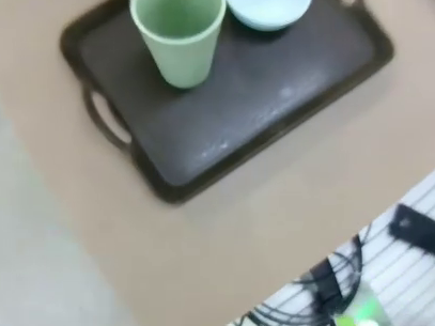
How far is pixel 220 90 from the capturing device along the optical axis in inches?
19.66

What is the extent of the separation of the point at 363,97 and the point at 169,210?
0.31 m

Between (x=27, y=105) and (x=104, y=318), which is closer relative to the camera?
(x=27, y=105)

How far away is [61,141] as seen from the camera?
1.594ft

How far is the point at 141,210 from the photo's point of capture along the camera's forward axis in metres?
0.48

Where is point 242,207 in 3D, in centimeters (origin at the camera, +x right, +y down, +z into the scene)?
(3.1, 5.6, 48.8)

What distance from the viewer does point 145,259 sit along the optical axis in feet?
1.56

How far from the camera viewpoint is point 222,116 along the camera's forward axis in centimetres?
49.6

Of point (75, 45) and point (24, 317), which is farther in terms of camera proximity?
point (24, 317)

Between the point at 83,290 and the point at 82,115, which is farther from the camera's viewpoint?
the point at 83,290

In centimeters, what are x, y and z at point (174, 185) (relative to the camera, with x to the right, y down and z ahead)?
(-5.3, 2.8, 48.3)

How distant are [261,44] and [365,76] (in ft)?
0.49

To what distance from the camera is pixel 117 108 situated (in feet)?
1.61

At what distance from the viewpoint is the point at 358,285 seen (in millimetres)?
602

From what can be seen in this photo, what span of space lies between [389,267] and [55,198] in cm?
56.2

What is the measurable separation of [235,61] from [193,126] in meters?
0.10

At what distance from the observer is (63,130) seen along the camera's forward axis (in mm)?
487

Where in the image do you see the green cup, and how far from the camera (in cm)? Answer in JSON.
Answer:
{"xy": [179, 21], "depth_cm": 45.7}
